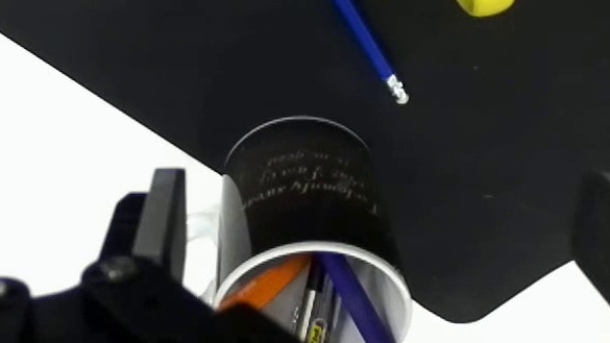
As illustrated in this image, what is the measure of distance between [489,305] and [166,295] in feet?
1.314

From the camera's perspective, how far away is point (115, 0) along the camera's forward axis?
0.333 m

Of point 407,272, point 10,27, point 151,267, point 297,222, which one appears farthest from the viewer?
point 407,272

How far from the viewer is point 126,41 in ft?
1.137

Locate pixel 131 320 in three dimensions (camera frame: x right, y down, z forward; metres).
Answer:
(-0.025, 0.021, 0.101)

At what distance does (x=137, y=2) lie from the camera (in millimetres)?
335

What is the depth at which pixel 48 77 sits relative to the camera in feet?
1.170

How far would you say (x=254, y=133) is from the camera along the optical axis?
1.251 ft

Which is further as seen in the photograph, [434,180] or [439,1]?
[434,180]

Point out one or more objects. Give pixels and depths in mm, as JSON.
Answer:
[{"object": "black mug", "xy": [299, 192], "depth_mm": 327}]

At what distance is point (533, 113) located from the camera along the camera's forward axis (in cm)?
38.8

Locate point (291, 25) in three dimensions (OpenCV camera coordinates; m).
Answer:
(-0.007, -0.072, 0.348)

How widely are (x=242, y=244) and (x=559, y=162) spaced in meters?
0.194

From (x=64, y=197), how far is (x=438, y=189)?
0.704 ft

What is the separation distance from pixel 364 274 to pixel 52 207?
18.6 cm

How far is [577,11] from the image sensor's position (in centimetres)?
35.4

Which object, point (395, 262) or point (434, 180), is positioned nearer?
point (395, 262)

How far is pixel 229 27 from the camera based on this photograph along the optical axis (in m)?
0.346
